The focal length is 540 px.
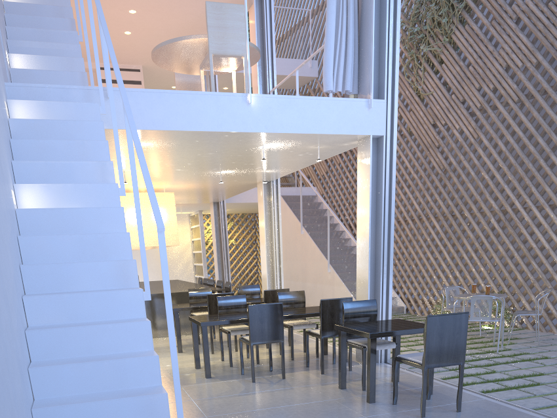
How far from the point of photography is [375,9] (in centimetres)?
339

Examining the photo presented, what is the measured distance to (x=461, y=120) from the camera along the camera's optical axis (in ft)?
17.2

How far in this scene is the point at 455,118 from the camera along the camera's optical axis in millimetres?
5304

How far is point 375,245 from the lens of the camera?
332 cm

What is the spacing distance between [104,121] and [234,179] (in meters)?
2.05

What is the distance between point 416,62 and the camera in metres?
5.76

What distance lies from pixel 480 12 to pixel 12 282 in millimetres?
4561

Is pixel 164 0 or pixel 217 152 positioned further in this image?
pixel 164 0

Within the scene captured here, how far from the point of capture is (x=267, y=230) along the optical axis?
507 cm

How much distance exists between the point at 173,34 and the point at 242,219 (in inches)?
137

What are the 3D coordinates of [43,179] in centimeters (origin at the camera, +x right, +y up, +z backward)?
(-89, 10, -227)

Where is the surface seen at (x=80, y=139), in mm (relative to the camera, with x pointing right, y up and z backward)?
(-823, 263, -2551)

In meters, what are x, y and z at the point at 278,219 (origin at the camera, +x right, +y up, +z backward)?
(0.00, -0.09, -5.05)

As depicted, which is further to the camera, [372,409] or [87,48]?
[87,48]

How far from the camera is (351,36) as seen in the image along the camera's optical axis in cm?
335

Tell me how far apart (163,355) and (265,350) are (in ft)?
2.41

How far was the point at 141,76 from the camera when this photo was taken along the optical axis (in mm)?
6730

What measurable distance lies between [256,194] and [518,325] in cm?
365

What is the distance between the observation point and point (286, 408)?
2.30 meters

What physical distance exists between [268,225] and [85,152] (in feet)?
8.98

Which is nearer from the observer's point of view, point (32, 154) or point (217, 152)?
point (32, 154)

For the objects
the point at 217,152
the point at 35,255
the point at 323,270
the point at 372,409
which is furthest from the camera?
the point at 323,270

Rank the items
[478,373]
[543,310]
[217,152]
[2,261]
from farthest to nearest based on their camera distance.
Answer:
[543,310] → [217,152] → [478,373] → [2,261]
